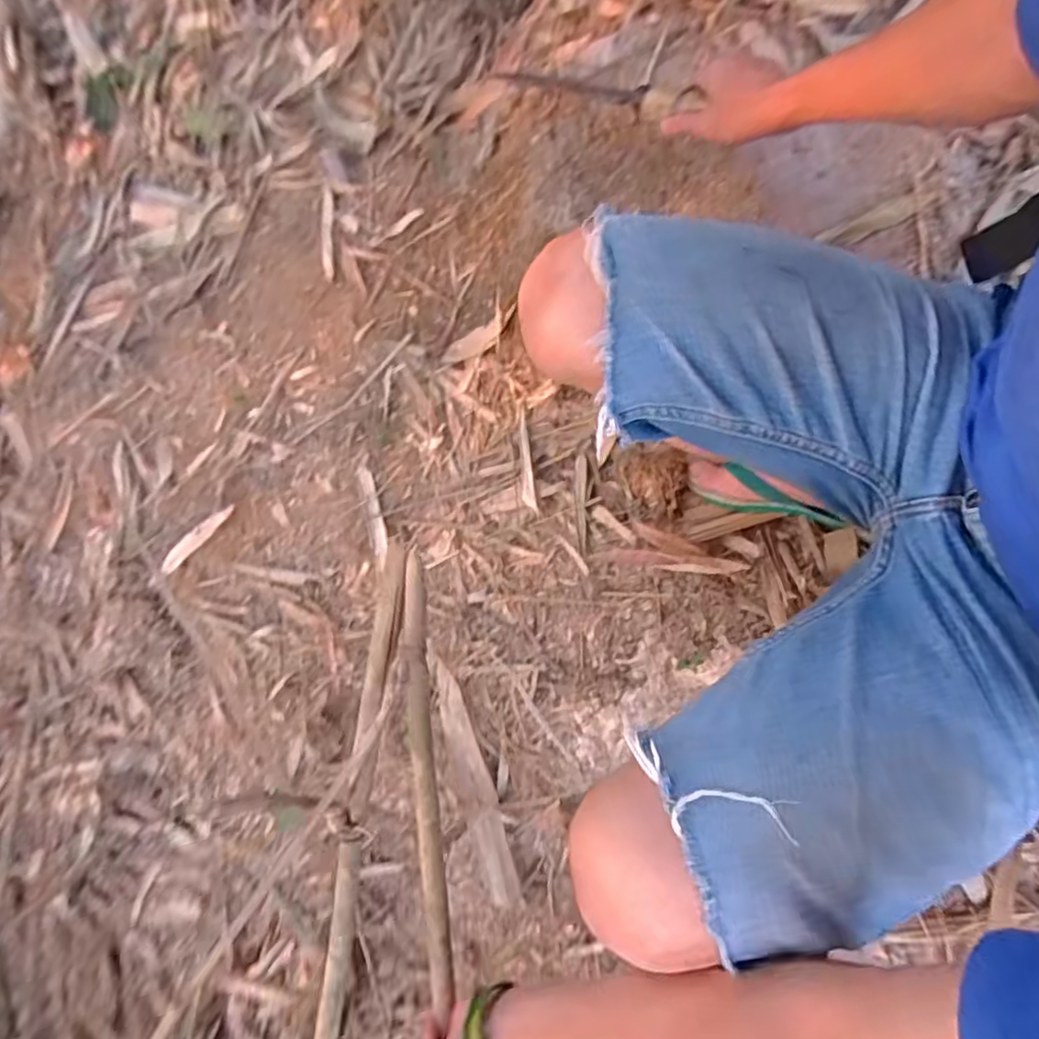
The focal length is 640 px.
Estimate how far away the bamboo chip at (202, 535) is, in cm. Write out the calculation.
Opposite edges: (160, 572), (233, 504)
Actual size ≈ 15.7 cm
Apparent size = sqrt((233 - 160)^2 + (572 - 504)^2) = 100 px
Distance = focal length * actual size / apparent size = 640 * 15.7 / 100 = 100.5 cm
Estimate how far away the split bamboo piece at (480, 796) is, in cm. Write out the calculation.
Opposite edges: (429, 651), (513, 908)
Actual size ≈ 32.8 cm
Apparent size = sqrt((513 - 429)^2 + (908 - 651)^2) = 270 px
Distance = focal length * actual size / apparent size = 640 * 32.8 / 270 = 77.7 cm
